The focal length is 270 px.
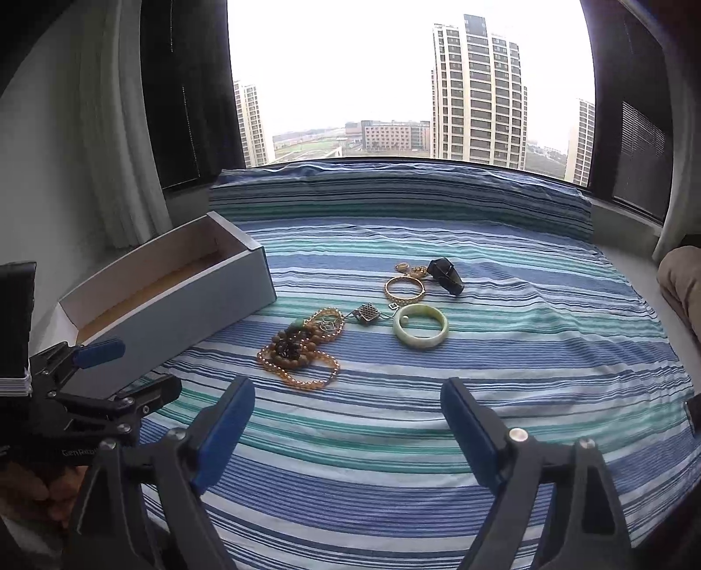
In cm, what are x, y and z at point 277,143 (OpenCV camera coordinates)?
(-24.2, -55.7, 80.2)

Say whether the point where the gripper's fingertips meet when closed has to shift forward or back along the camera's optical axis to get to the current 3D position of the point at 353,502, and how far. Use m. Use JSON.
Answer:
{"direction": "forward", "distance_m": 0.066}

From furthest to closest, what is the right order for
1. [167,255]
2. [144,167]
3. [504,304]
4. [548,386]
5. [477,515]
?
[144,167], [167,255], [504,304], [548,386], [477,515]

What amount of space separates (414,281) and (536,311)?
0.712 ft

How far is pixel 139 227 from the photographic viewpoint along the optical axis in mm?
740

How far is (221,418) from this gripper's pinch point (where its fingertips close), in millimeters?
65

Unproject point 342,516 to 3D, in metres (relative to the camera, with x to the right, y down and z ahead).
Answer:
(-0.003, 0.190, 0.185)

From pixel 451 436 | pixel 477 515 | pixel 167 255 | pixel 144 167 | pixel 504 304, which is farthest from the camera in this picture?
pixel 144 167

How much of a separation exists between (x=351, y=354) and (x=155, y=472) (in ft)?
0.964

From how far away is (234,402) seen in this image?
0.095 meters

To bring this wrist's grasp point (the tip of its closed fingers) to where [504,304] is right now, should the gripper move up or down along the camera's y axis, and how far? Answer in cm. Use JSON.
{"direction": "up", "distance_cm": 3.4}

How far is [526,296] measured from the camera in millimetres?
386

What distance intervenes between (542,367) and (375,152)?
77.5 centimetres

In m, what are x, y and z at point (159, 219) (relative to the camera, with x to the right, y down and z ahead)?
(-0.689, -0.308, 0.779)

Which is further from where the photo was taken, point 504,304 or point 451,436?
point 504,304

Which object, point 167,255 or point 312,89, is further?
point 312,89

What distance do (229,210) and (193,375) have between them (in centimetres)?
60.7

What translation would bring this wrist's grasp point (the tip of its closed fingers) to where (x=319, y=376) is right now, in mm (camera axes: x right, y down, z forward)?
(-34, 52, 185)

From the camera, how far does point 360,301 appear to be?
1.378 ft

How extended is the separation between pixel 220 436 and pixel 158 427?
0.281 metres

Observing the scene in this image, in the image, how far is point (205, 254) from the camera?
0.596 metres

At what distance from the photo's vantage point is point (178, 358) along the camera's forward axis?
0.344 meters

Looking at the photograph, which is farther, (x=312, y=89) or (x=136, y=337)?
(x=312, y=89)

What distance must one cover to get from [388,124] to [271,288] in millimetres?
691

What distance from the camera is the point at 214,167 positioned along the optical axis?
0.827 metres

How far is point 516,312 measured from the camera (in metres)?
0.367

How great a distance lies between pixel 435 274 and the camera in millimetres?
425
